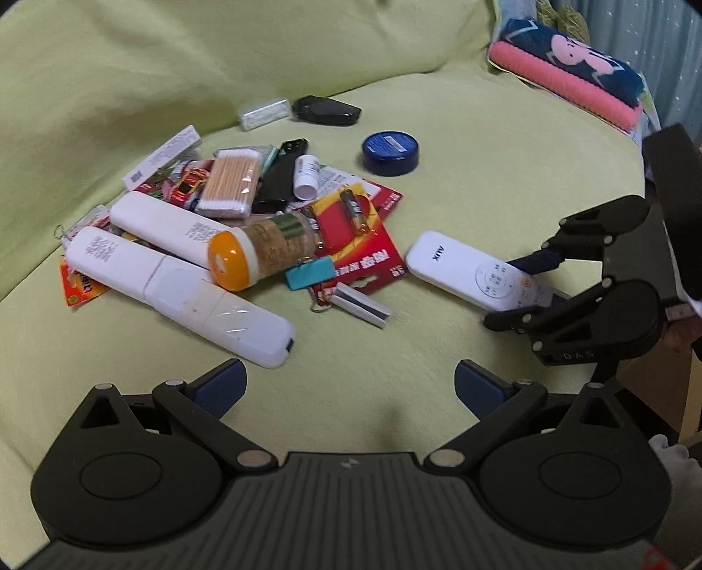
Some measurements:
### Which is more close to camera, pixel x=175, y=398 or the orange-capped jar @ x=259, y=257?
pixel x=175, y=398

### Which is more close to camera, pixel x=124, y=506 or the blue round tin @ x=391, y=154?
pixel x=124, y=506

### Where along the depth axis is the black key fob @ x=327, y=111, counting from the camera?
43.5 centimetres

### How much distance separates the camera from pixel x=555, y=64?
62.2 centimetres

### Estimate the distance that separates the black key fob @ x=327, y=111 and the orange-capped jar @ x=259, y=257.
32.3 centimetres

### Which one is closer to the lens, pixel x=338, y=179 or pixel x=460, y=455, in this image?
pixel x=460, y=455

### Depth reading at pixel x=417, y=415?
19.0 centimetres

